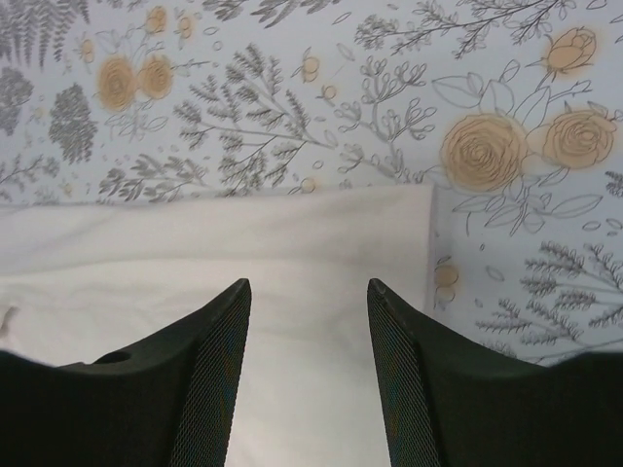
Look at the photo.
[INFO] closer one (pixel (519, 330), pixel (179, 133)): pixel (519, 330)
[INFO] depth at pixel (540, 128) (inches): 7.0
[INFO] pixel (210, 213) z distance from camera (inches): 10.4
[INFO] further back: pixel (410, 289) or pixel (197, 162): pixel (197, 162)
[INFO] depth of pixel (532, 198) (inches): 7.2
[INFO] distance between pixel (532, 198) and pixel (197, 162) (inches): 8.1
